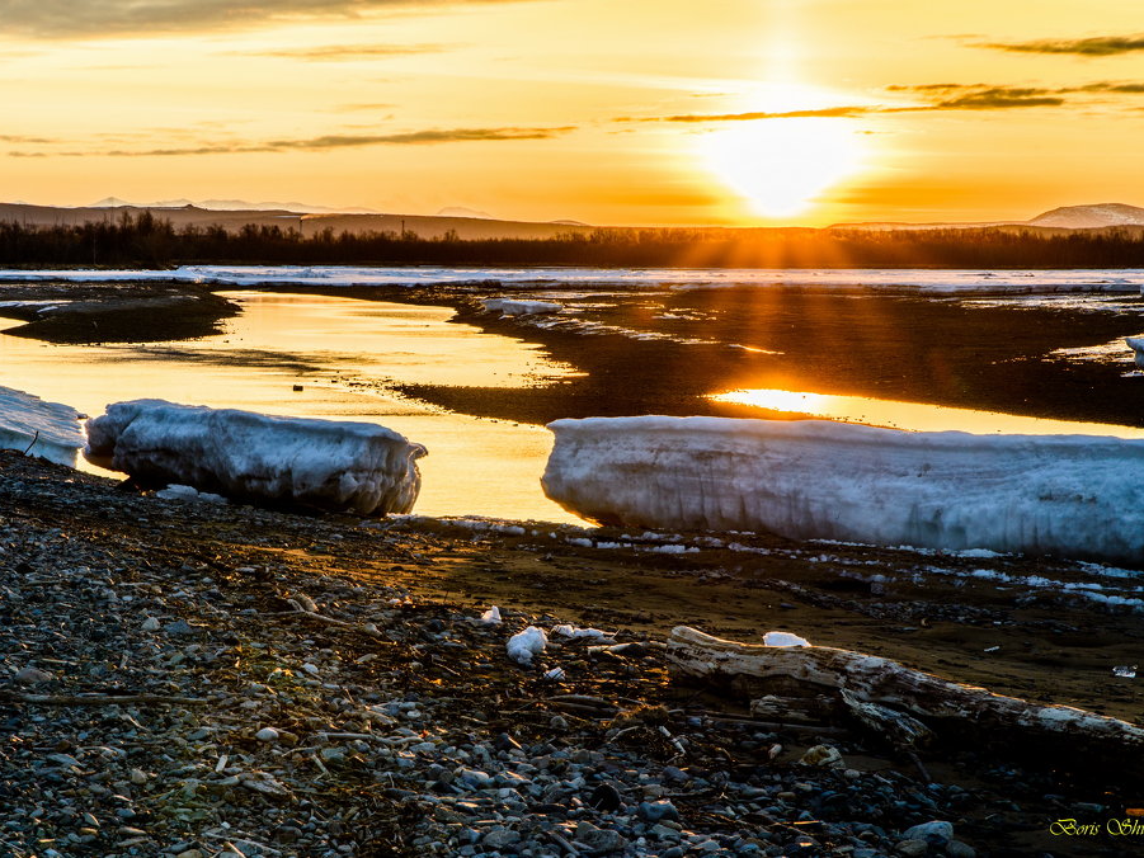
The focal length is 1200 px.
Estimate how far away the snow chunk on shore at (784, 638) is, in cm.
831.6
